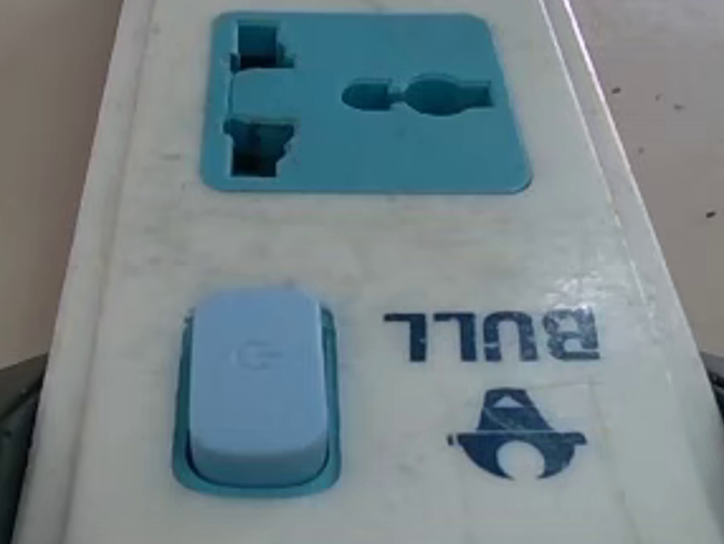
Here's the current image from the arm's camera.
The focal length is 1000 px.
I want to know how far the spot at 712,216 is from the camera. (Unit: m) Looks like 0.144m.
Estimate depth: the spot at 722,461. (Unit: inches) It's 3.1in away.
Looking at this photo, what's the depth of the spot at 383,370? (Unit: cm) Depth: 8.3cm.
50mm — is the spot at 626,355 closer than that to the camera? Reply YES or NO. NO
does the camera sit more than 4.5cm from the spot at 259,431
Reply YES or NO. YES
